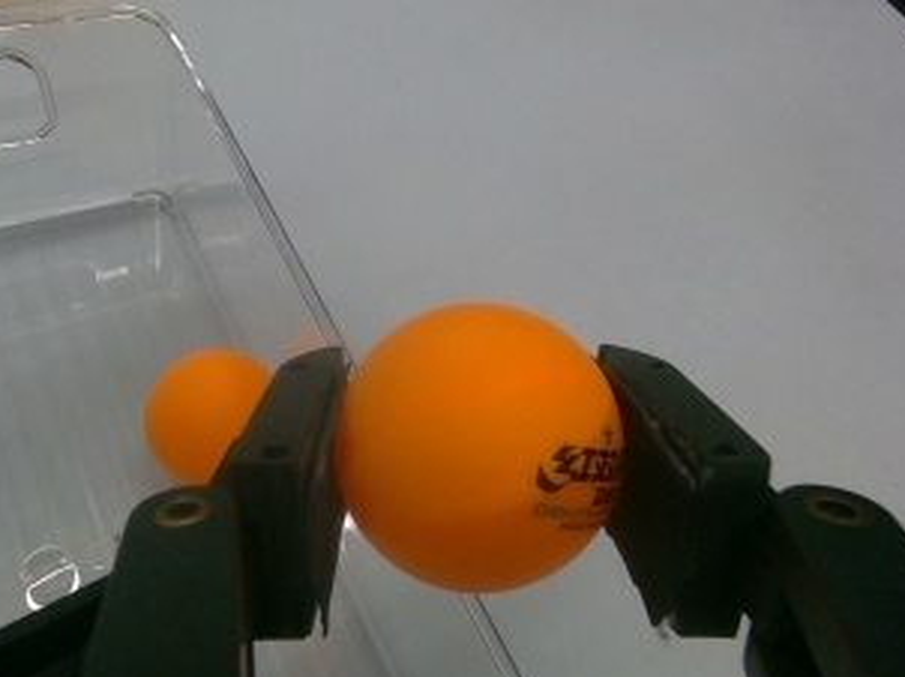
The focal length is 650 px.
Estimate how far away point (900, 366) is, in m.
0.307
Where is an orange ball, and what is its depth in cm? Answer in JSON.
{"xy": [480, 432], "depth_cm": 6.8}
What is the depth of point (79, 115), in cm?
26.0
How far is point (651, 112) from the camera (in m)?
0.356
